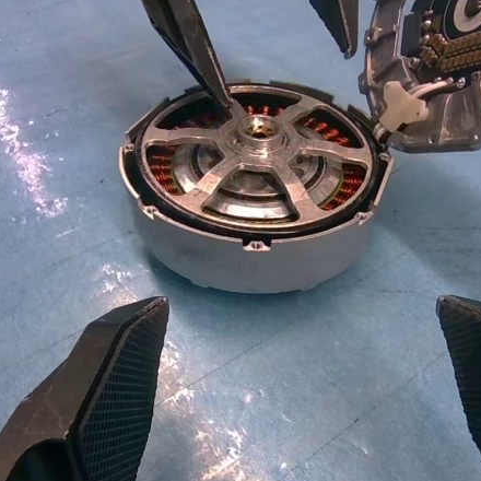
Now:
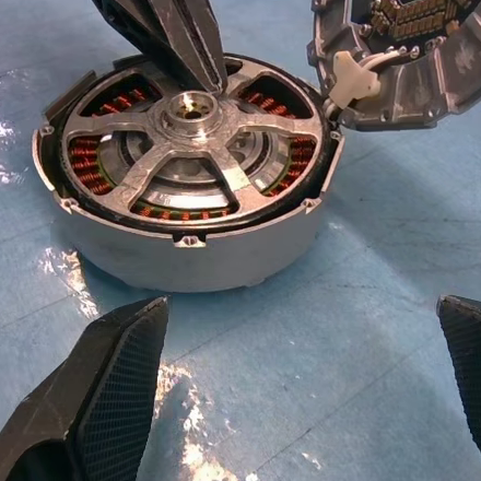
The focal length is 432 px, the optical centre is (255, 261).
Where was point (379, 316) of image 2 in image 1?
[416, 317]
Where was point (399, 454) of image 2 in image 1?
[441, 442]
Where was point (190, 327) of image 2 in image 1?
[243, 330]
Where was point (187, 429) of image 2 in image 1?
[246, 419]
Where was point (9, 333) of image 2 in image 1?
hidden
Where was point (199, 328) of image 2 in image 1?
[251, 330]
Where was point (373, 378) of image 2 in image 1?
[413, 374]
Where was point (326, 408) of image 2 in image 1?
[371, 400]
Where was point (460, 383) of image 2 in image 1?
on the gripper
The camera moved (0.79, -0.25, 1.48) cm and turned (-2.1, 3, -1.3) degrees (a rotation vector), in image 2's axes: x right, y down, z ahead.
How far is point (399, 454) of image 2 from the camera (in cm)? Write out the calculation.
In image 1: (441, 442)
Lens distortion: small
Corrected for the turn = (441, 442) rotated by (2.1, -3, 1.3) degrees = (409, 424)
Shift in y = 424 - 454 = -30 px
Pixels from centre = 424 - 261 = 163 px
Depth = (focal length * move down - pixels from centre * move ahead) / shift = (432 * (-0.25) - 163 * 1.48) / (-30) = (-108 - 241.24) / (-30) = -349.24 / (-30) = 11.6 cm
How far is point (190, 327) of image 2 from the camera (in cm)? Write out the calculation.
In image 1: (243, 330)
Lens distortion: small
Corrected for the turn = (243, 330) rotated by (2.1, -3, 1.3) degrees = (219, 313)
Shift in x = 219 - 190 = 29 px
Pixels from centre = 219 - 255 = -36 px
Depth = (focal length * move right - pixels from centre * move ahead) / shift = (432 * 0.79 - (-36) * 1.48) / 29 = (341.28 - (-53.28)) / 29 = 394.56 / 29 = 13.6 cm
